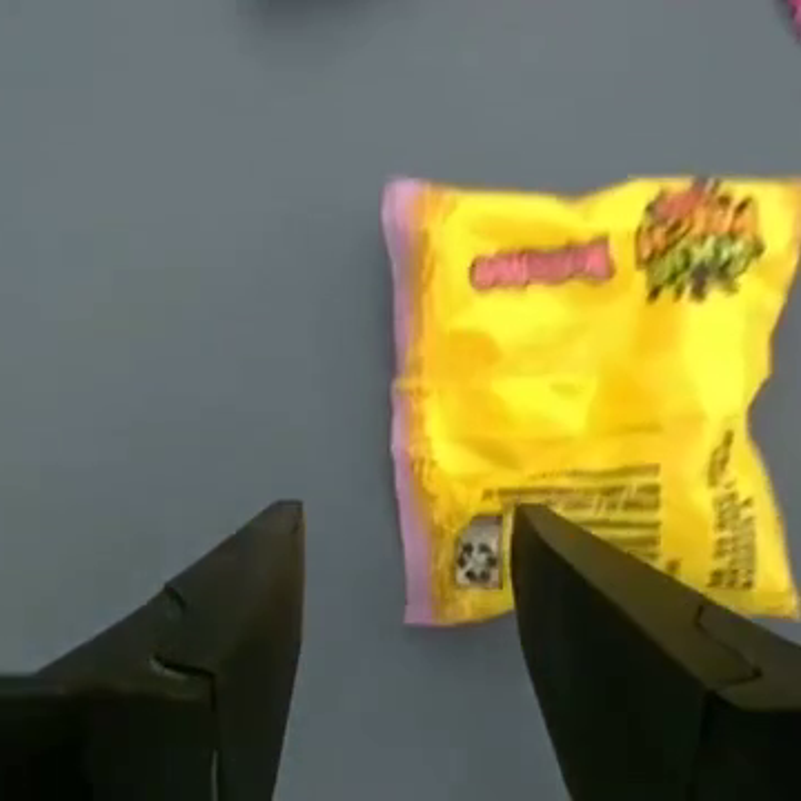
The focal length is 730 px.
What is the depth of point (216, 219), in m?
0.144
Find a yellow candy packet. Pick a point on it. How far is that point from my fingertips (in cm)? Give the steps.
Where the fingertips would meet: at (417, 526), depth ~ 10.9 cm
Yellow candy packet: at (588, 303), depth ~ 12.2 cm
Forward = object depth - fingertip depth = 12.2 - 10.9 = 1.3 cm
Right of the fingertips ~ 3.0 cm
Down from the fingertips ~ -3.5 cm
Straight-line distance = sqrt(forward**2 + right**2 + down**2) = sqrt(1.3**2 + 3.0**2 + (-3.5)**2) = 4.8 cm
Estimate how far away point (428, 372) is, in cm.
12.7
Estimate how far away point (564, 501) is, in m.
0.117
